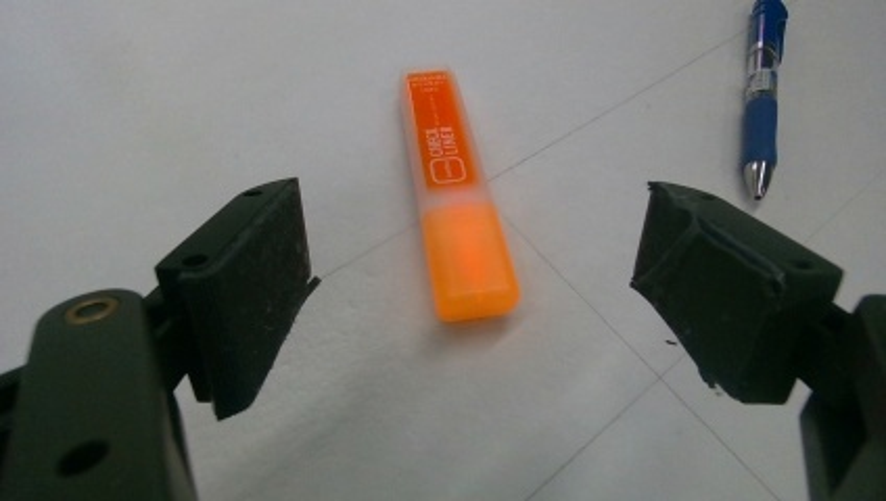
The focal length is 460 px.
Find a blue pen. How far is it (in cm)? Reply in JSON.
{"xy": [761, 97], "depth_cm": 19.6}
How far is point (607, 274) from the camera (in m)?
0.160
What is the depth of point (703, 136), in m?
0.197
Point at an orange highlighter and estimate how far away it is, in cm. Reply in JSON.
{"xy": [456, 195], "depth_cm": 15.4}
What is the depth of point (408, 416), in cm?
13.4
